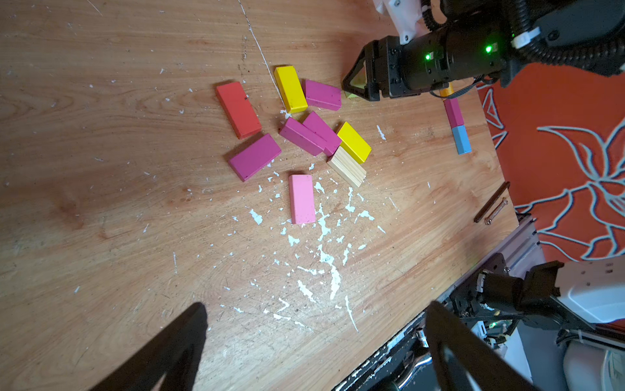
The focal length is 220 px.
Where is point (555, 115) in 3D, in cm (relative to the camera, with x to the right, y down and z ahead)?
(56.0, -16.0, 50.8)

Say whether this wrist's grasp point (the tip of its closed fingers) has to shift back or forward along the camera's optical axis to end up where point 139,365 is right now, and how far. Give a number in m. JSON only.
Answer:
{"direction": "back", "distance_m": 0.033}

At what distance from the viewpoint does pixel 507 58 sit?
219 mm

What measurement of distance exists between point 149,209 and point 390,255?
328 mm

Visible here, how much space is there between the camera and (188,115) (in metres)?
0.251

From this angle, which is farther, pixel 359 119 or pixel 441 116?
pixel 441 116

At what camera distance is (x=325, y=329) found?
0.286m

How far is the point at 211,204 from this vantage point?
0.813ft

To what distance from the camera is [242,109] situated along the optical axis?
26.5 cm

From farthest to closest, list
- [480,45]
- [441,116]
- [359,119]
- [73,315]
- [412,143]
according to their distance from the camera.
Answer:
[441,116], [412,143], [359,119], [480,45], [73,315]

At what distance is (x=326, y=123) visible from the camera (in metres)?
0.334

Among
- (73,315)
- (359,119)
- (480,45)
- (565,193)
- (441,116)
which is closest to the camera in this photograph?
(73,315)

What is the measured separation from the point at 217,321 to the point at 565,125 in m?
0.777

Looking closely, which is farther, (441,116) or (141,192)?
(441,116)

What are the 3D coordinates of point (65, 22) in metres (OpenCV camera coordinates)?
(-0.245, -0.153, 0.214)

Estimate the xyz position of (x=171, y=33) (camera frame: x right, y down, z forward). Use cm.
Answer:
(-16.9, -17.0, 25.5)

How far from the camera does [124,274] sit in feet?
0.677

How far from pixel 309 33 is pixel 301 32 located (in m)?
0.013

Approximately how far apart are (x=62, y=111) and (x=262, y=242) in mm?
224

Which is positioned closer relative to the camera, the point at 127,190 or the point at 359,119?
the point at 127,190

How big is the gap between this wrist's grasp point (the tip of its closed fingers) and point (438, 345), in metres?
0.049

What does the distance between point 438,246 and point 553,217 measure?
0.421m

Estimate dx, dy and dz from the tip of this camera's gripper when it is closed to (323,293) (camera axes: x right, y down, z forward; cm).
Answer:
(1.1, 8.0, 19.7)

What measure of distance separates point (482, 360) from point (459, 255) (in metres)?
0.440

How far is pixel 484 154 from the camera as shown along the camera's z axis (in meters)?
0.526

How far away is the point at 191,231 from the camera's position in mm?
236

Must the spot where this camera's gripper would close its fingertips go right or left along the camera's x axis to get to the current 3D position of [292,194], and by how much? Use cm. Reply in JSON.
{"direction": "left", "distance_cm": 3.1}
